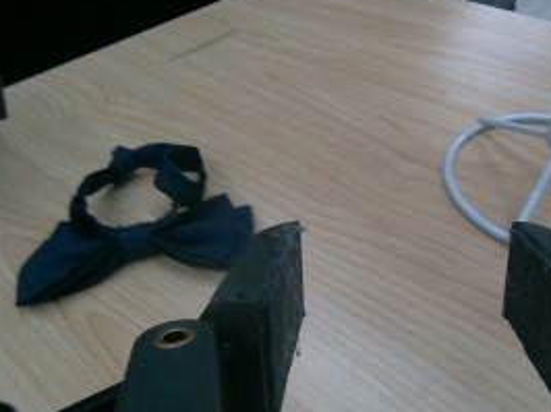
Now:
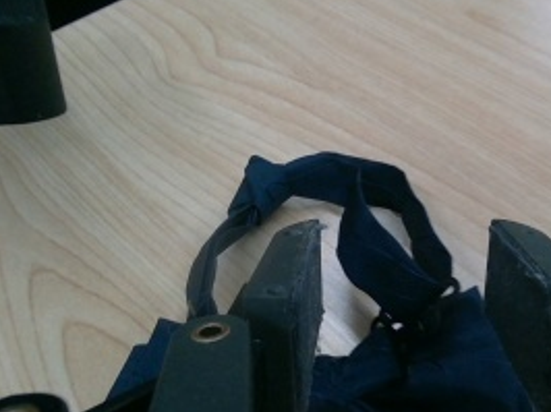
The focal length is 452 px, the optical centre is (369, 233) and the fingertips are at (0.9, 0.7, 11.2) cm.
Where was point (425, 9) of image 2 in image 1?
[241, 73]
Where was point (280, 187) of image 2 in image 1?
[132, 162]
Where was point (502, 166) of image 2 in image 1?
[264, 149]
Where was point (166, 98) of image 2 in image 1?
[69, 127]
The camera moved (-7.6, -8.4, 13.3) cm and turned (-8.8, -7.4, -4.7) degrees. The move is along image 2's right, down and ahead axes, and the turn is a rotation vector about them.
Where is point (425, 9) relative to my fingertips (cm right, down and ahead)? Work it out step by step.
In image 1: (241, 73)
Lens distortion: small
With the camera's turn undone = (241, 73) rotated by (8.8, 7.4, 4.7) degrees = (312, -13)
Parallax in x = 312 − 425 = -113 px
Pixels from centre = 312 − 369 = -57 px
Depth = (focal length × move right − pixels from centre × move ahead) ÷ parallax = (452 × (-7.6) − (-57) × 13.3) ÷ (-113) = (-3435.2 − (-758.1)) ÷ (-113) = -2677.1 ÷ (-113) = 23.7 cm
Right of the camera ≈ 2.9 cm
Down from the camera ≈ -11.9 cm
From the fingertips = (right, down, depth) − fingertips = (2.9, -11.9, 23.7) − (0.9, 0.7, 11.2) = (2.0, -12.6, 12.5) cm
Between the fingers? no
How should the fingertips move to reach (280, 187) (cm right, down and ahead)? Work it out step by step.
In image 1: (132, 162)
Lens distortion: small
With the camera's turn undone = (132, 162) rotated by (8.8, 7.4, 4.7) degrees = (204, 78)
Parallax in y = 78 − 187 = -109 px
Pixels from centre = 78 − 233 = -155 px
Depth = (focal length × move down − pixels from centre × move ahead) ÷ parallax = (452 × (-8.4) − (-155) × 13.3) ÷ (-109) = (-3796.8 − (-2061.5)) ÷ (-109) = -1735.3 ÷ (-109) = 15.9 cm
Right of the camera = (x − centre x) × depth ÷ focal length = (280 − 369) × 15.9 ÷ 452 = -3.1 cm
Down from the camera = (y − centre y) × depth ÷ focal length = (187 − 233) × 15.9 ÷ 452 = -1.6 cm
From the fingertips = (right, down, depth) − fingertips = (-3.1, -1.6, 15.9) − (0.9, 0.7, 11.2) = (-4.0, -2.3, 4.7) cm
Between the fingers? no
